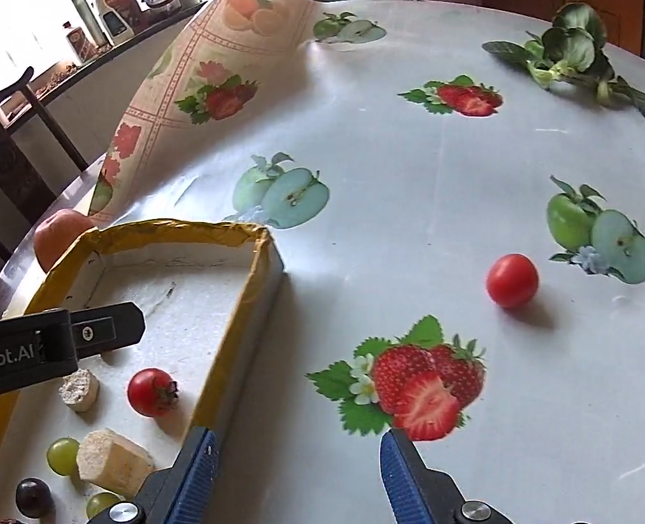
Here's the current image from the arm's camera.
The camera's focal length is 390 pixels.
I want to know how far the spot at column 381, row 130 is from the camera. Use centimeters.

about 32.2 cm

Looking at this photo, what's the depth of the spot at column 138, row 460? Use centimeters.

about 17.7 cm

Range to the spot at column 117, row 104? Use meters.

about 1.116 m

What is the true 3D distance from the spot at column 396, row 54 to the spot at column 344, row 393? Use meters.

about 0.356 m

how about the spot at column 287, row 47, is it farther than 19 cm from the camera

yes

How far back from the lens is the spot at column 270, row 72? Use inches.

about 16.5 in

